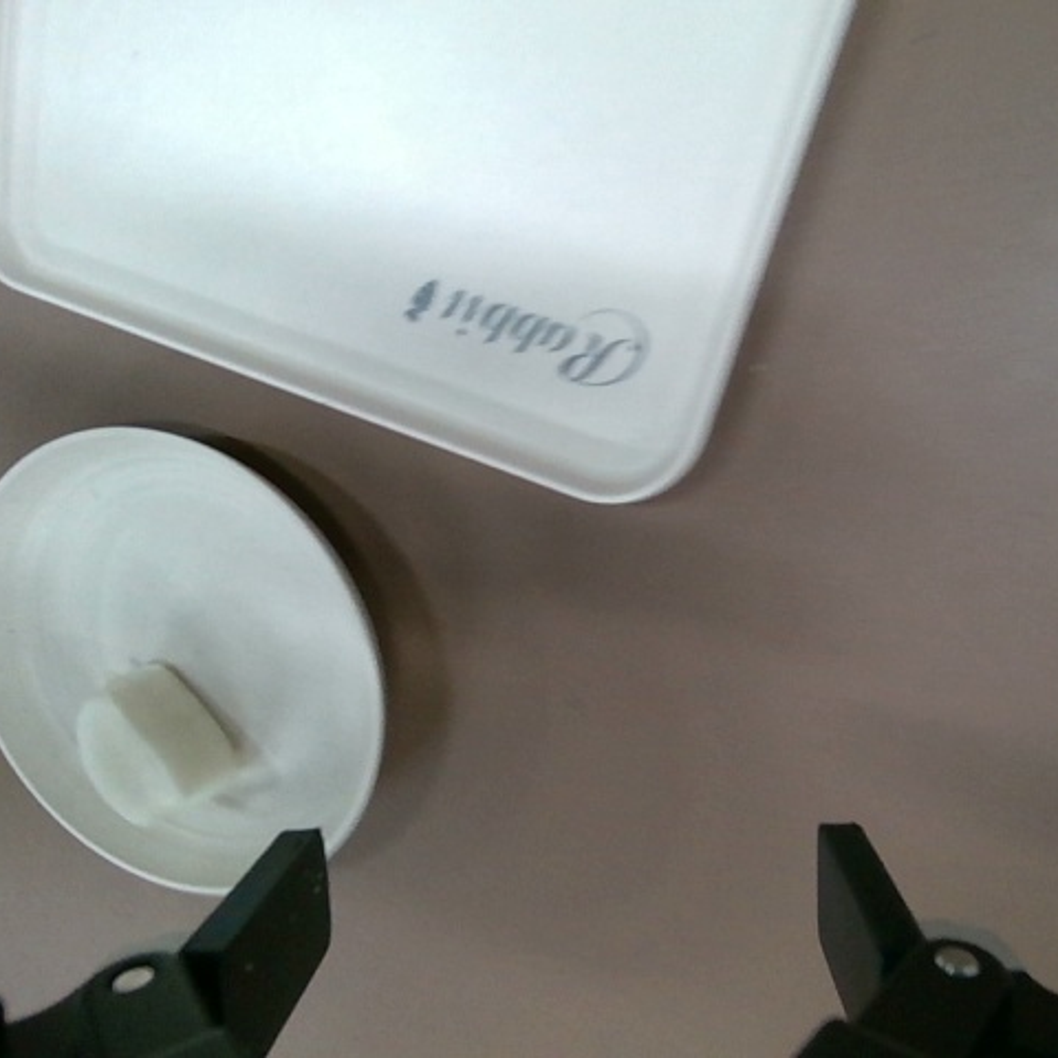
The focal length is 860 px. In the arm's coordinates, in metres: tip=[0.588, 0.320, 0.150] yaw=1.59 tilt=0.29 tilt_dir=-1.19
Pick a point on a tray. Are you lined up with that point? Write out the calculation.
Tray: at (360, 199)
Spot straight below the gripper: (707, 612)
Gap right in the picture: about -0.124 m
Gap up in the picture: about 0.144 m
Picture right, in the arm's axes = (cos(yaw), sin(yaw)) = (cos(1.59), sin(1.59)) = (-0.019, 1.000)
Picture up, in the arm's axes = (-sin(yaw), cos(yaw)) = (-1.000, -0.019)
Move = gap right * picture right + gap up * picture up = -0.124 * (-0.019, 1.000) + 0.144 * (-1.000, -0.019) = (-0.142, -0.127) m
New position = tip + move = (0.588, 0.320) + (-0.142, -0.127) = (0.446, 0.193) m
Length of the move = sqrt((-0.142)^2 + (-0.127)^2) = 0.191 m
Lined up (within 0.02 m)? 0.191 >= 0.02, so no
